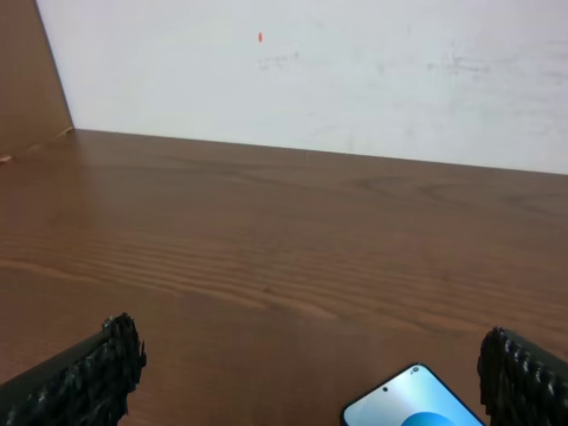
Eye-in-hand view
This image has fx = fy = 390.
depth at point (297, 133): 61.3 centimeters
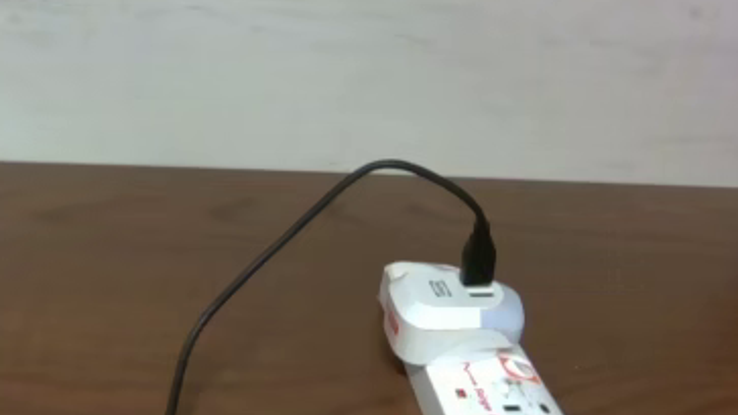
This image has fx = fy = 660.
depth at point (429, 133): 64.1 centimeters
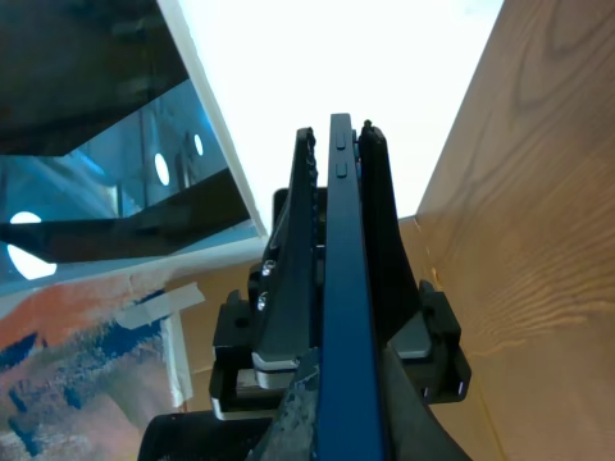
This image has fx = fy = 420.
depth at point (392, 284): 13.1 centimeters
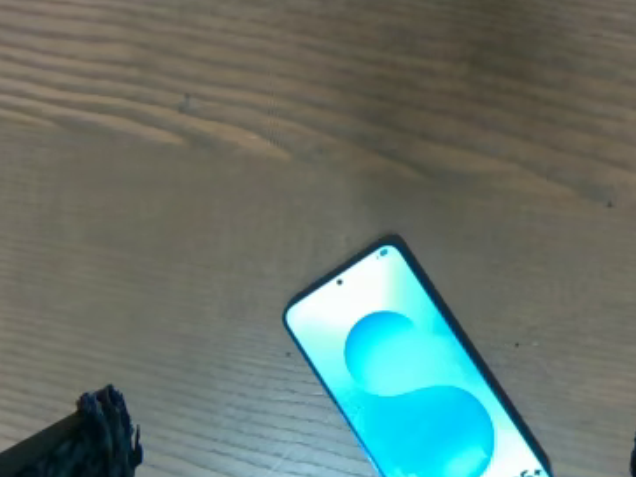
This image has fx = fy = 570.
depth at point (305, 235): 31.9 centimeters
